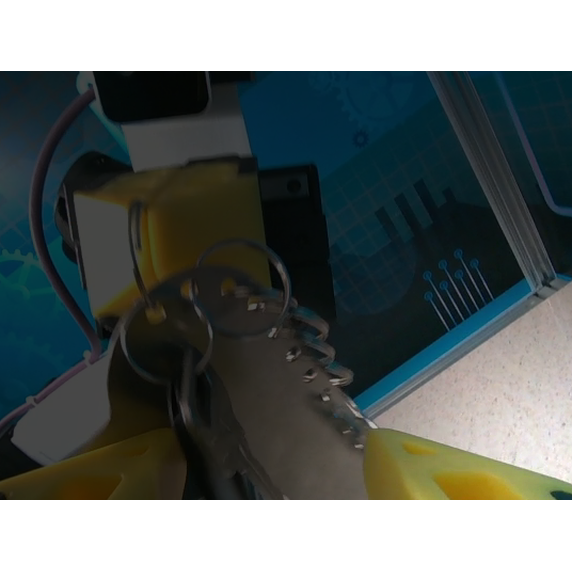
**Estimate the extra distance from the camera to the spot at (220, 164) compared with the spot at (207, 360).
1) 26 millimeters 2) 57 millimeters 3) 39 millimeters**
2)

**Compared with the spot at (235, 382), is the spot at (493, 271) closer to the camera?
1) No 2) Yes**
1)

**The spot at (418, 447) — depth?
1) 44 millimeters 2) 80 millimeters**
2)

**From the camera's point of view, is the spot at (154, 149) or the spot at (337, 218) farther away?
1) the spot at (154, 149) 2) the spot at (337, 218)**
2)

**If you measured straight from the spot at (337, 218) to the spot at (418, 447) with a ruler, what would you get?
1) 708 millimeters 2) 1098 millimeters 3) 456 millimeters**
1)

